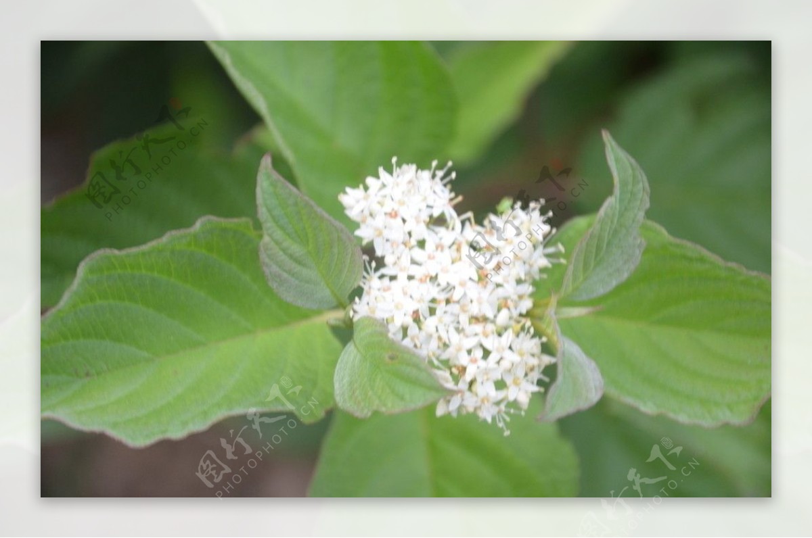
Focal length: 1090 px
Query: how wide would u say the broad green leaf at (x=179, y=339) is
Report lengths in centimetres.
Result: 4.9 centimetres.
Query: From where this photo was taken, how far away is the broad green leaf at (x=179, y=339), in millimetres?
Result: 271 millimetres.
